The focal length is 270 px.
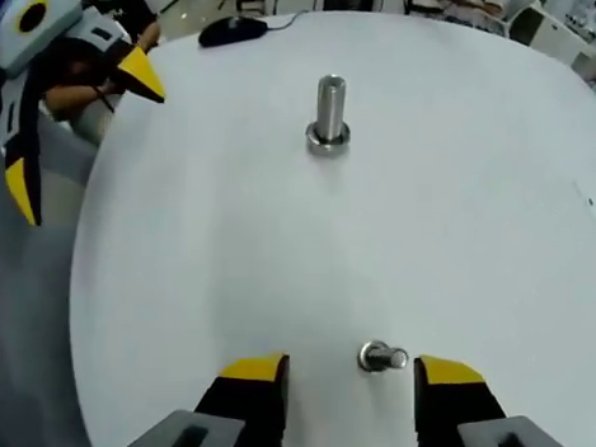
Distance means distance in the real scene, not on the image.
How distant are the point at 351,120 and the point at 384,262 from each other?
0.460 ft

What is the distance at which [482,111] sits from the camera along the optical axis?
0.814 ft

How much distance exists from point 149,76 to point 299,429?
0.242 metres

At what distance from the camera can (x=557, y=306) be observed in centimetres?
14.0

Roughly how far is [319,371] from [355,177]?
144 millimetres

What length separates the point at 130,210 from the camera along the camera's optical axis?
20.9 centimetres

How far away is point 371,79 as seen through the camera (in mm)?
271

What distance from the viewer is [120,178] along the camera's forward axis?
229 millimetres

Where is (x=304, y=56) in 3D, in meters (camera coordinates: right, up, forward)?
(0.000, 0.216, 0.301)

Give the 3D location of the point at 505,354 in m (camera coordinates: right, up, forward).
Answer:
(0.144, -0.093, 0.132)

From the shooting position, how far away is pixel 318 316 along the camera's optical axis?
16.0cm

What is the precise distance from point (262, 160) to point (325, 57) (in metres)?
0.188

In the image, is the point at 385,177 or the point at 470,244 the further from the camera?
the point at 385,177

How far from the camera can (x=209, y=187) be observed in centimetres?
21.1

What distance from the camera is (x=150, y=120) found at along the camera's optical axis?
26.6 centimetres

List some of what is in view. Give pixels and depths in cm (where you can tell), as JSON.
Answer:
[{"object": "small bolt", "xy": [379, 357]}, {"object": "large bolt", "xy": [328, 114], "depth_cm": 18.3}]

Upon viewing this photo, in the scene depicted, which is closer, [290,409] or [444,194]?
[290,409]
